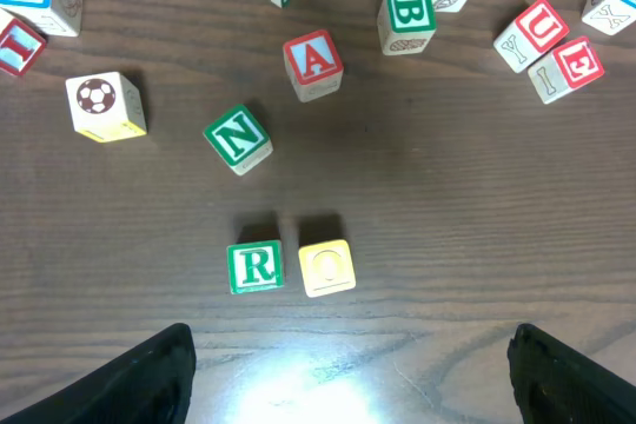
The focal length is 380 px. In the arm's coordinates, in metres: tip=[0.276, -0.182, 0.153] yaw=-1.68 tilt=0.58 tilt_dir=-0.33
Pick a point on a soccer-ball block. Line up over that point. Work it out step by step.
Soccer-ball block: at (108, 106)
Where the gripper would land: (314, 292)
Offset right in the image: about -0.121 m
Offset up in the image: about 0.106 m
Image right, in the arm's axes = (cos(yaw), sin(yaw)) = (cos(-1.68), sin(-1.68)) = (-0.109, -0.994)
Image up, in the arm's axes = (-sin(yaw), cos(yaw)) = (0.994, -0.109)
Move = offset right * image right + offset up * image up = -0.121 * (-0.109, -0.994) + 0.106 * (0.994, -0.109) = (0.119, 0.109) m
New position = tip + move = (0.276, -0.182) + (0.119, 0.109) = (0.395, -0.073) m
Length of the move = sqrt(0.119^2 + 0.109^2) = 0.161 m
Lined up already (within 0.02 m)? 0.161 >= 0.02, so no
